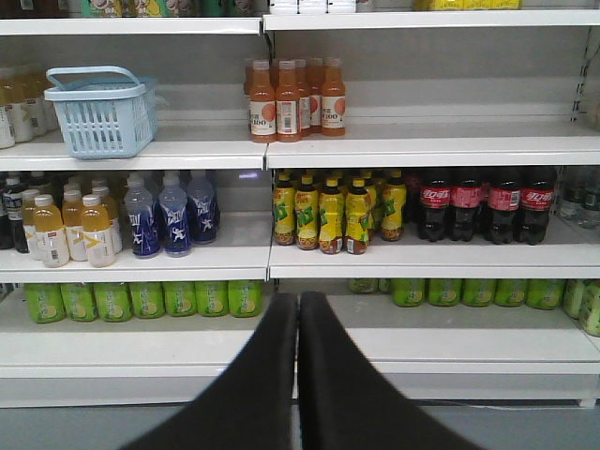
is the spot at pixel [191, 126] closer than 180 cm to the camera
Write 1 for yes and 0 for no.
1
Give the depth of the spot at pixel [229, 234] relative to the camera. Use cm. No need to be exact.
Depth: 138 cm.
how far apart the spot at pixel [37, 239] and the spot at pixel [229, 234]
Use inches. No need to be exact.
Approximately 19 in.
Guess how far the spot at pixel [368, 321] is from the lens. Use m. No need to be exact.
Somewhere near 1.39 m.
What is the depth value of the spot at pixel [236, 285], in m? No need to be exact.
It's roughly 1.38 m from the lens.
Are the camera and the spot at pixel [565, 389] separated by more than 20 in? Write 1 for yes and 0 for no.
1
